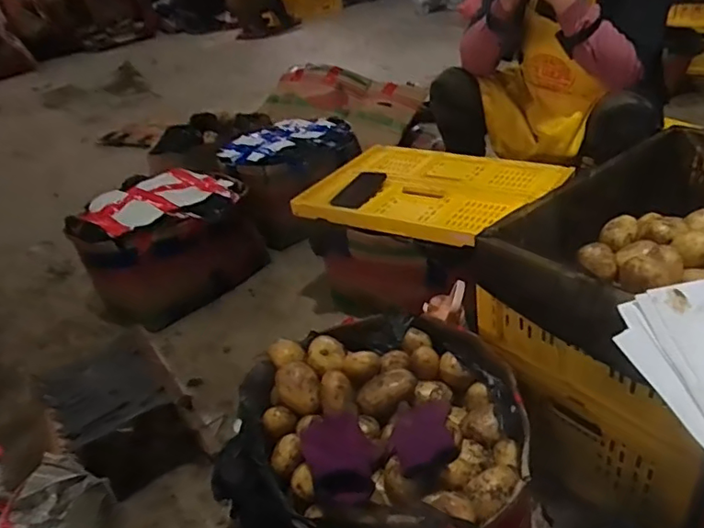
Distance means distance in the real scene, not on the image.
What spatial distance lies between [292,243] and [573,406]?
110.9 centimetres

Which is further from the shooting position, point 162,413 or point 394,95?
point 394,95

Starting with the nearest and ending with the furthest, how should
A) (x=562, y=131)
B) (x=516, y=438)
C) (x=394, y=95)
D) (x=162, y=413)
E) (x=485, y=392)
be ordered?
(x=516, y=438), (x=485, y=392), (x=162, y=413), (x=562, y=131), (x=394, y=95)

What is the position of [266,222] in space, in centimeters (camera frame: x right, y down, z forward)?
(-24.5, -11.8, 170.3)

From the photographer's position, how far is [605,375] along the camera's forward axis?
2.471 feet

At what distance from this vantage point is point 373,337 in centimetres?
96.0

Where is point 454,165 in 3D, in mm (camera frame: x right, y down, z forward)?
(277, -259, 1475)

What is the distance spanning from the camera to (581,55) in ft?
4.074

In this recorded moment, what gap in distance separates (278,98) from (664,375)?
6.591ft

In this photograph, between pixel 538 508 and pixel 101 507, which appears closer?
pixel 101 507

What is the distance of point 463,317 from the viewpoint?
3.426ft

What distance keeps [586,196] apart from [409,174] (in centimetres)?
60.1

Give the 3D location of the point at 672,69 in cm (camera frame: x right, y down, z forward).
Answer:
(143.8, -87.1, 241.2)

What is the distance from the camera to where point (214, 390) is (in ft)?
4.618

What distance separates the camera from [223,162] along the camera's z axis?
5.980 feet

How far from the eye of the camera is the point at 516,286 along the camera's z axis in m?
0.816

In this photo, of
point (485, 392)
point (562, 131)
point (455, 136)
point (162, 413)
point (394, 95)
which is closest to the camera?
point (485, 392)

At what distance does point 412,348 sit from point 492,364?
0.149 meters

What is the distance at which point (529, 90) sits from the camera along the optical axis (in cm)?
154.8

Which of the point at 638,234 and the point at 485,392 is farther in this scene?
the point at 638,234

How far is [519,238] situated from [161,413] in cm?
84.9

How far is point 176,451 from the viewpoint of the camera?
1266mm

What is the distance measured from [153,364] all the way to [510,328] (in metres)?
0.726
